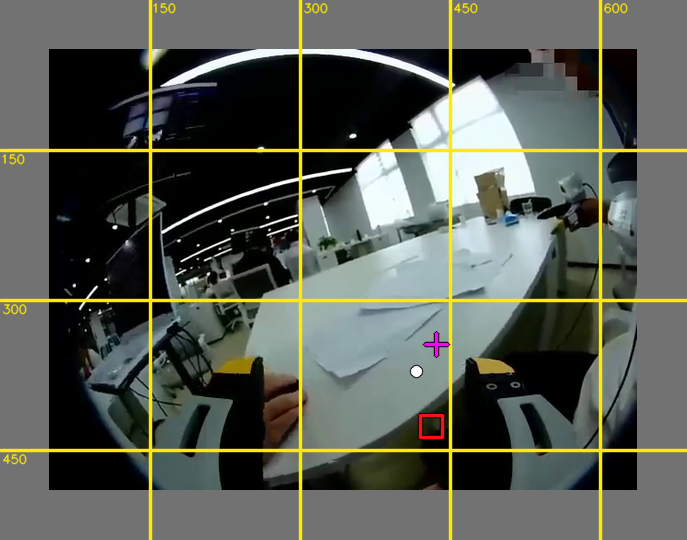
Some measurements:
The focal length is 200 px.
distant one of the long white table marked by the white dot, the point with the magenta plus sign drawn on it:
The point with the magenta plus sign drawn on it
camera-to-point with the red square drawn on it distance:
6.1 inches
